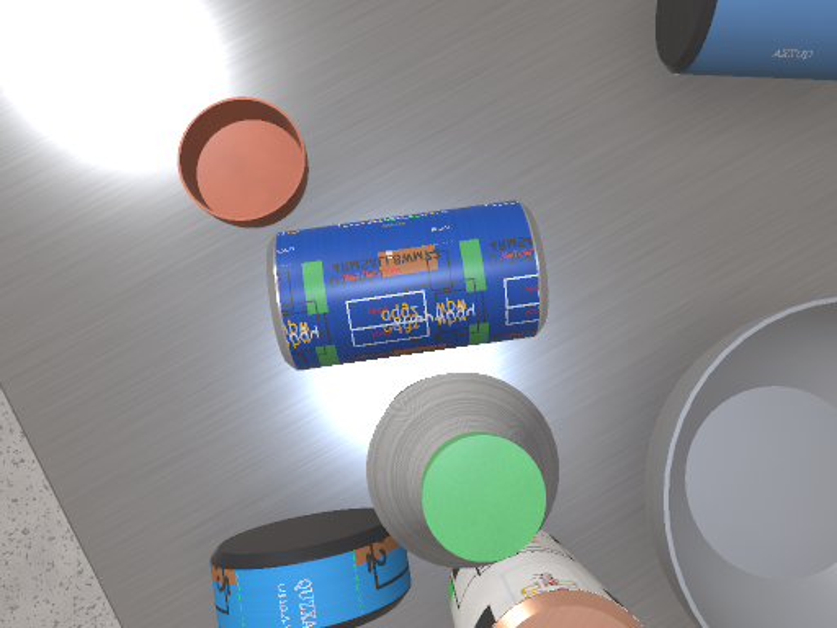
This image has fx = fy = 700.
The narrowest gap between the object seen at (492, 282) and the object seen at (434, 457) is 12 mm.
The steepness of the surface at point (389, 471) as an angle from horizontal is 64 degrees.
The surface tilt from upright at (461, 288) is 73 degrees.
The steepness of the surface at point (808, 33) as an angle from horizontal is 53 degrees.
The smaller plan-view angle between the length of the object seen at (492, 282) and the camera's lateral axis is 8 degrees.
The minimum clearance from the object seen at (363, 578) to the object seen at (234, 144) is 148 mm.
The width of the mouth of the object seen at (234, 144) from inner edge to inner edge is 60 mm.
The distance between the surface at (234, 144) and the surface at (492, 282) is 164 mm.
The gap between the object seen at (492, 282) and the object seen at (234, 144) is 14 mm.
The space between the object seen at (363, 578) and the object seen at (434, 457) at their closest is 8 mm.
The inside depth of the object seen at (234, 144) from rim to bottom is 23 mm.
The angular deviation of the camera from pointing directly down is 6 degrees.
